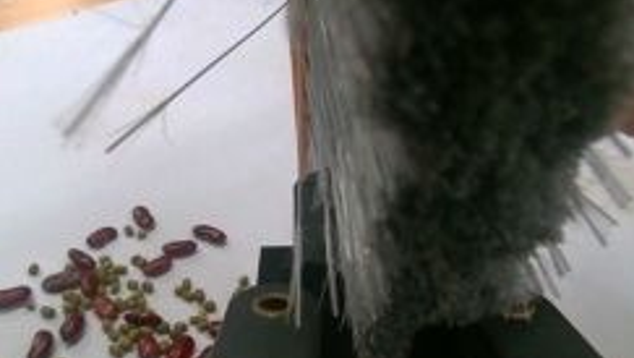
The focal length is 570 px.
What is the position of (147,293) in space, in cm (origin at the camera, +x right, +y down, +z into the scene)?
(-7.4, 5.0, 24.2)

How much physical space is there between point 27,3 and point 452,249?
523mm

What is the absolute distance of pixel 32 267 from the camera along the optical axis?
0.784 ft

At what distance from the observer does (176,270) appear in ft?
0.841

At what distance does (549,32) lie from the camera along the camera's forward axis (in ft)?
0.163

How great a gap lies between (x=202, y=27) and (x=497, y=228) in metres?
0.451

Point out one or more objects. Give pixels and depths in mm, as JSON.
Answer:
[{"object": "beans", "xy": [71, 327], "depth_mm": 216}]

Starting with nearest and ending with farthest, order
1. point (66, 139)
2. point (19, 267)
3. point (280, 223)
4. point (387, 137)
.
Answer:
point (387, 137)
point (19, 267)
point (280, 223)
point (66, 139)

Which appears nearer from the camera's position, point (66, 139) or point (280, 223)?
point (280, 223)

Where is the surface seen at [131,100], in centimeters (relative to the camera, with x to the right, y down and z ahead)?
(-12.0, -5.0, 36.6)

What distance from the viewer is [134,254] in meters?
0.259

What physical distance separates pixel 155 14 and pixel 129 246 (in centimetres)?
28.1

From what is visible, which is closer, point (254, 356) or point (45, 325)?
point (254, 356)

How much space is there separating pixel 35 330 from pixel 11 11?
1.163 ft

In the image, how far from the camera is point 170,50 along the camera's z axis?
1.418ft

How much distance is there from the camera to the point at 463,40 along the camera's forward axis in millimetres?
50

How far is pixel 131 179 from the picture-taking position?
0.303 metres

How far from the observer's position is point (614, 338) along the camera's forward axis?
0.880ft
